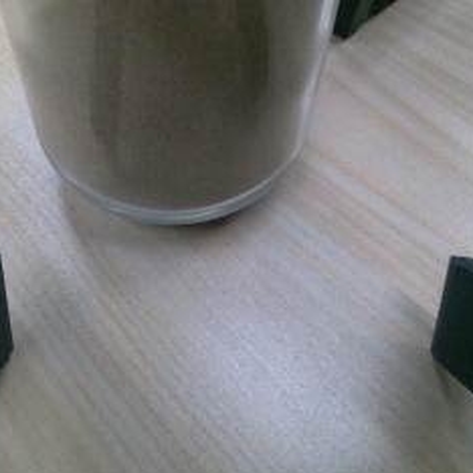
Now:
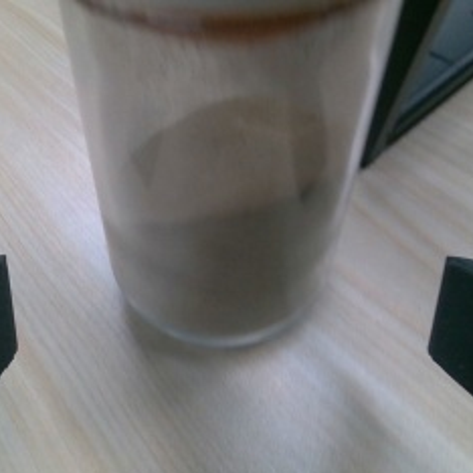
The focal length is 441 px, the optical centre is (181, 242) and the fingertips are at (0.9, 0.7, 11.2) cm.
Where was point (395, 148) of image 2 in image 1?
[379, 18]
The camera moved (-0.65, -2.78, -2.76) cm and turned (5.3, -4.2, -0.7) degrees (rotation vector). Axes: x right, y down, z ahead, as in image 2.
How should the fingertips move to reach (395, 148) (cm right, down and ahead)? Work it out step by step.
Same point in image 1: (379, 18)
Lens distortion: small
Without the rotation = (379, 18) rotated by (-5.3, 4.2, 0.7) degrees = (412, 63)
Disparity in y = 63 - 148 = -85 px
Pixels from centre = 63 - 242 = -179 px
Depth = (focal length * move down - pixels from centre * move ahead) / disparity = (441 * (-2.78) - (-179) * (-2.76)) / (-85) = (-1225.98 - 494.04) / (-85) = -1720.02 / (-85) = 20.2 cm
Right of the camera = (x - centre x) * depth / focal length = (395 - 181) * 20.2 / 441 = 9.8 cm
Down from the camera = (y - centre y) * depth / focal length = (148 - 242) * 20.2 / 441 = -4.3 cm
Offset = (right, down, depth) - fingertips = (9.8, -4.3, 20.2) - (0.9, 0.7, 11.2) = (8.9, -5.0, 9.0) cm
Would closing now pinch that exact spot? no
